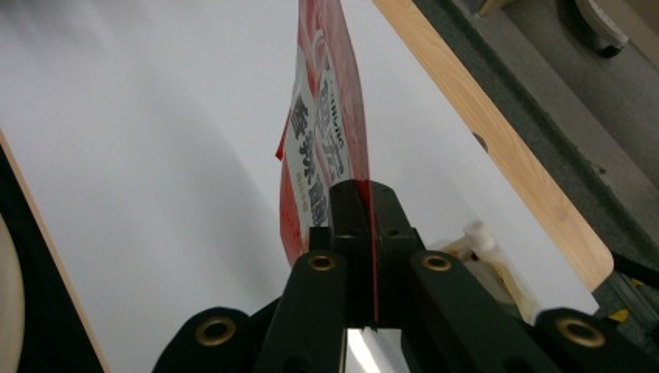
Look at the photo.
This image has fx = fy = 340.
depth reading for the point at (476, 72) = 135cm
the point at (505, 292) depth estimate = 23cm
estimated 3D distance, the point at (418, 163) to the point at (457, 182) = 6cm
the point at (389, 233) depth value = 8cm
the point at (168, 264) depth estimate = 34cm
